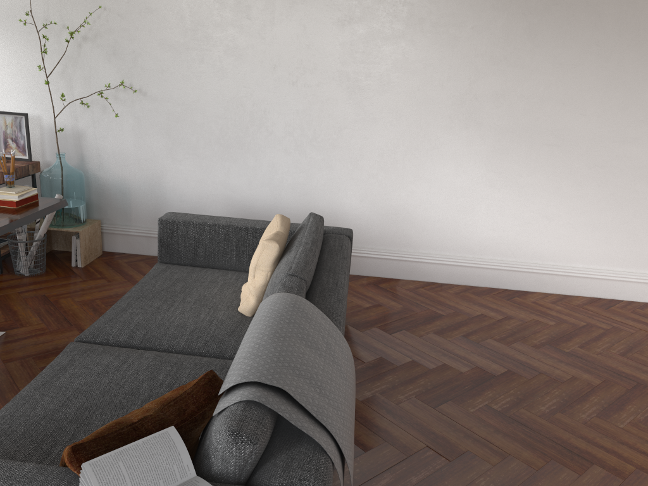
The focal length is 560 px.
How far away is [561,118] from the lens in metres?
4.23

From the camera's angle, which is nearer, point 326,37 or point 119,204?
point 326,37

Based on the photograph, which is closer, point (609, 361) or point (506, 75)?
point (609, 361)

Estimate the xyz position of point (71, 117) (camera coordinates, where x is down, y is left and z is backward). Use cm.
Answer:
(-110, 201, -448)

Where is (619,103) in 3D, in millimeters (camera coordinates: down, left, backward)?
(-1126, -2190, -4162)

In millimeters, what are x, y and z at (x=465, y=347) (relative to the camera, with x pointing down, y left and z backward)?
(586, -902, -3578)

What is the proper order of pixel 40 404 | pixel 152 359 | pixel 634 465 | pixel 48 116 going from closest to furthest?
pixel 40 404 → pixel 152 359 → pixel 634 465 → pixel 48 116

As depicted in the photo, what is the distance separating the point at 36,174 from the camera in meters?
4.65

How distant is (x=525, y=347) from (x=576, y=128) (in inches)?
69.8

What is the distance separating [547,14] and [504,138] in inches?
35.5

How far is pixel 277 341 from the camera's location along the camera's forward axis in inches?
69.1

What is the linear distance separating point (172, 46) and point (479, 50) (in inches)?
90.6

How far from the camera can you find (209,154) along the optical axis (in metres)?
4.50

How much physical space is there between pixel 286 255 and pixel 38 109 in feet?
9.63

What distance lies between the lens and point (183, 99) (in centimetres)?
438

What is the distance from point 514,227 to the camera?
4507 millimetres

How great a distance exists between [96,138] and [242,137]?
1189 mm

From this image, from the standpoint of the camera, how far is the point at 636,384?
3.29m

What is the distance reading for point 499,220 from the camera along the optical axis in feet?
14.8

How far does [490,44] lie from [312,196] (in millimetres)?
1740

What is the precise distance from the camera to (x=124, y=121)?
4.46 metres

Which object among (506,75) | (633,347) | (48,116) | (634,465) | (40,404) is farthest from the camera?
(48,116)

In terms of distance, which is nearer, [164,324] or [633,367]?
[164,324]
